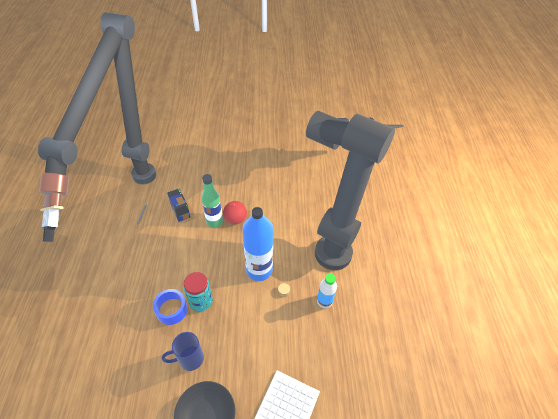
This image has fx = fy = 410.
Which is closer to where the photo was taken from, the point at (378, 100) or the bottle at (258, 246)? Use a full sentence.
In this photo, of the point at (378, 100) and the bottle at (258, 246), the one closer to the camera is the bottle at (258, 246).
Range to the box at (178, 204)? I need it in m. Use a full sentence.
In this image, the depth of the box at (178, 204) is roughly 1.4 meters.
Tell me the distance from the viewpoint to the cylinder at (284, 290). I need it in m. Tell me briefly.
The depth of the cylinder at (284, 290) is 1.3 meters.
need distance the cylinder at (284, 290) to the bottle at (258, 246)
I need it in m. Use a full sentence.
The cylinder at (284, 290) and the bottle at (258, 246) sit about 0.2 meters from each other.
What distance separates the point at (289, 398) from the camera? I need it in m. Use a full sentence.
The photo places the point at (289, 398) at a depth of 1.1 meters.
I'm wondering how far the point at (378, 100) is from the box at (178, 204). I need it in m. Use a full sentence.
The distance from the box at (178, 204) to the point at (378, 100) is 1.1 meters.
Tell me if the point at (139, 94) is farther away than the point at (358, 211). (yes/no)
Yes.
